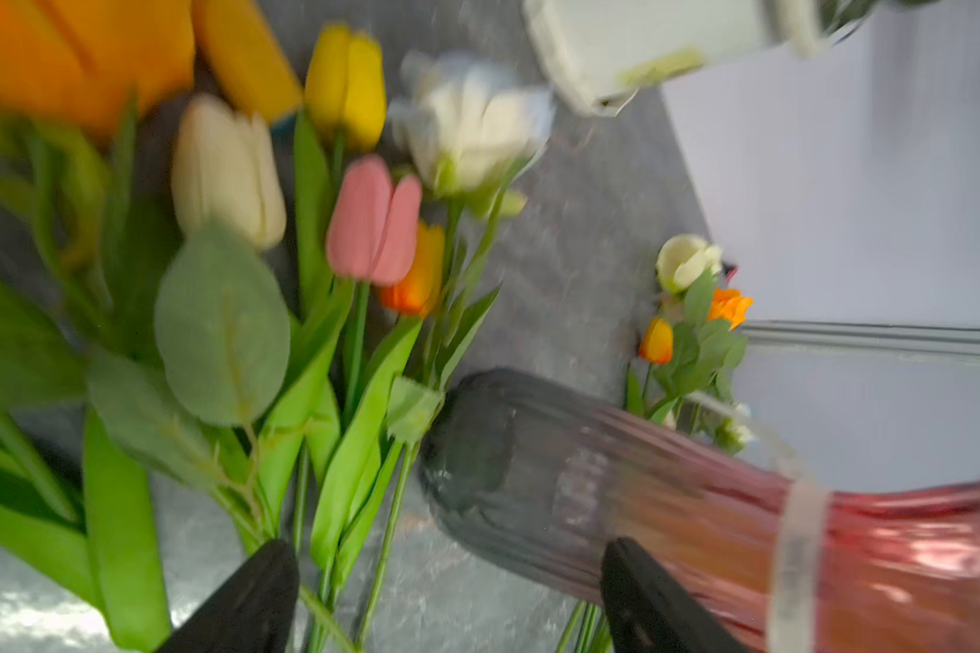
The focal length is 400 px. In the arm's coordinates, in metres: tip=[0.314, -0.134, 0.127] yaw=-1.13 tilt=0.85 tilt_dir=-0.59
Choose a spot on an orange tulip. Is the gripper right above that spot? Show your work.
Orange tulip: at (412, 296)
Where the gripper would land: (287, 456)
Offset right in the picture ≈ 0.055 m
Offset up in the picture ≈ 0.060 m
Picture right, in the arm's axes = (cos(yaw), sin(yaw)) = (cos(-1.13), sin(-1.13)) = (0.427, -0.904)
Picture up, in the arm's axes = (-sin(yaw), cos(yaw)) = (0.904, 0.427)
Move = offset right * picture right + offset up * picture up = 0.055 * (0.427, -0.904) + 0.060 * (0.904, 0.427) = (0.078, -0.024) m
Goal = tip + move = (0.314, -0.134) + (0.078, -0.024) = (0.392, -0.158) m
Distance to move = sqrt(0.078^2 + (-0.024)^2) = 0.082 m
Lined up (within 0.02 m)? 0.082 >= 0.02, so no
